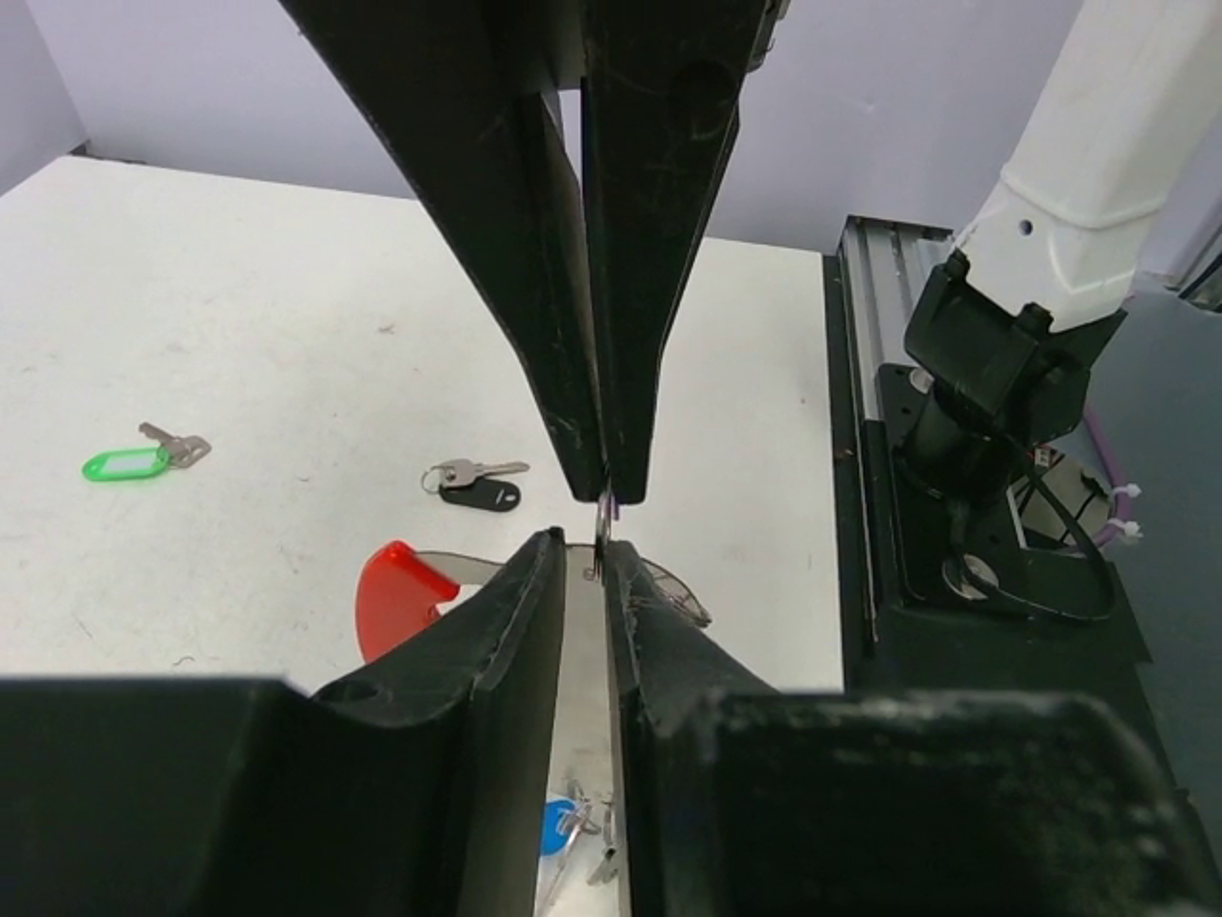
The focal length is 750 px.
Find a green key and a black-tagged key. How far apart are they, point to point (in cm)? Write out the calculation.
Green key: pixel (125, 463), depth ~ 43.9 cm
Black-tagged key: pixel (493, 495), depth ~ 43.9 cm
Gap in the image plane ~ 22.0 cm
Depth gap = 43.9 - 43.9 = 0.0 cm
Total distance = sqrt(gap in the image plane**2 + depth gap**2) = sqrt(22.0**2 + 0.0**2) = 22.0 cm
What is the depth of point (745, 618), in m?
0.396
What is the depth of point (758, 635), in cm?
39.0
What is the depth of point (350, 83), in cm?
8.1
